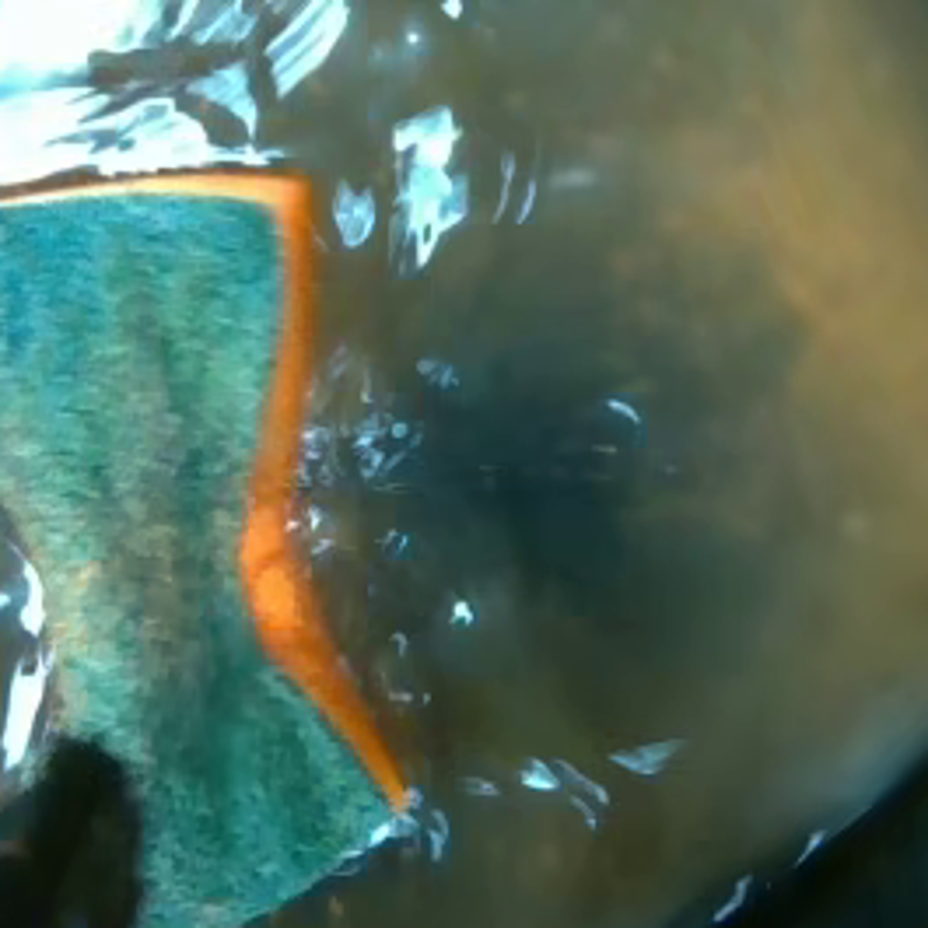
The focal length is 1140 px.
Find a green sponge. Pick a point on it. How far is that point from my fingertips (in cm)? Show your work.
Where the fingertips would meet: pixel (529, 813), depth: about 9.5 cm
Green sponge: pixel (64, 320), depth: about 12.2 cm
Forward = object depth - fingertip depth = 12.2 - 9.5 = 2.7 cm
Right of the fingertips: about -5.0 cm
Down from the fingertips: about -4.3 cm
Straight-line distance = sqrt(forward^2 + right^2 + down^2) = sqrt(2.7^2 + (-5.0)^2 + (-4.3)^2) = 7.1 cm
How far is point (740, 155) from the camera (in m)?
0.172
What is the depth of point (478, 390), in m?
0.166
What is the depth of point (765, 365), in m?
0.175
